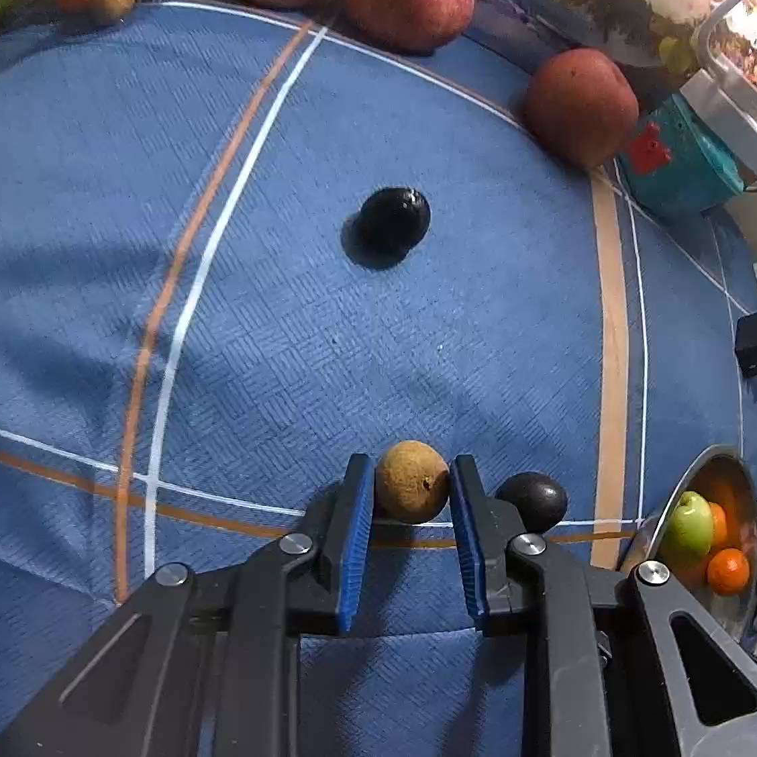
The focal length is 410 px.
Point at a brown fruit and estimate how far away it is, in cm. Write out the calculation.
Position in the image: (411, 480)
Edges: (411, 525), (413, 440)
Size in the image = √((413 - 411)² + (525 - 440)²) = 85 px
True size ≈ 2.7 cm
Distance = focal length × true size / size in the image = 410 × 2.7 / 85 = 13.0 cm
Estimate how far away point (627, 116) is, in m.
0.190
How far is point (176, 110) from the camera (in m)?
0.128
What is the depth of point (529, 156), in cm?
21.4
